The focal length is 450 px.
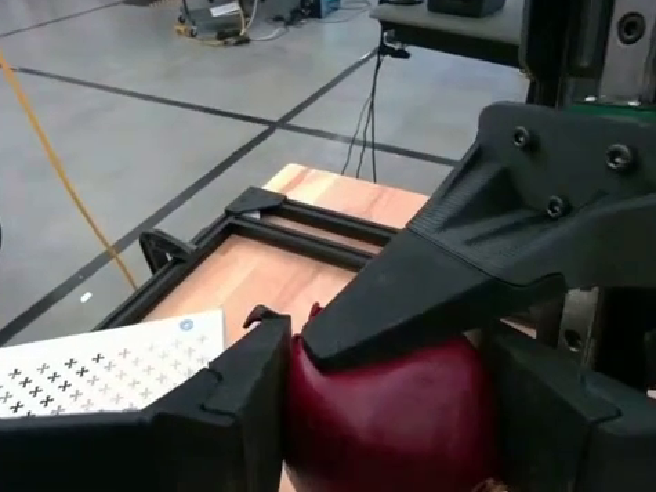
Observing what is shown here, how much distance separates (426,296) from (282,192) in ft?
1.86

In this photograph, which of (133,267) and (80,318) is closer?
(80,318)

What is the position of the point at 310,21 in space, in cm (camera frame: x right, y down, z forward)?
(-17.3, -219.2, 436.4)

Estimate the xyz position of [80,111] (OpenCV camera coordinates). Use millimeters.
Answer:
(-1637, -893, 2992)

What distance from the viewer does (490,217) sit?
103 millimetres

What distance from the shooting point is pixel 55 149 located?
260.1cm

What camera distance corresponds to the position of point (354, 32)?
4041 millimetres

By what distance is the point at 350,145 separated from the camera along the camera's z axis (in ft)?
8.14

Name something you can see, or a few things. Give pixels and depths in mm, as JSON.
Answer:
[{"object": "dark red ball", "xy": [387, 419], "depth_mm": 76}]

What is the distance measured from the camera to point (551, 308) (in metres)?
0.14

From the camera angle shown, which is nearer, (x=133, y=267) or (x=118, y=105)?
(x=133, y=267)

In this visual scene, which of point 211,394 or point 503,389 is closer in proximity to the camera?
point 211,394

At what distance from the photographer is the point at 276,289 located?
50.0 cm

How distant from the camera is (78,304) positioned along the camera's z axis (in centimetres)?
166.2

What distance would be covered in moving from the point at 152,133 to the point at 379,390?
292.3 cm

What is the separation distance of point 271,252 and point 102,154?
2382 mm

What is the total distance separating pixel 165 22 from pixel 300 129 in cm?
287.2

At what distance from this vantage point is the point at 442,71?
323.0 centimetres
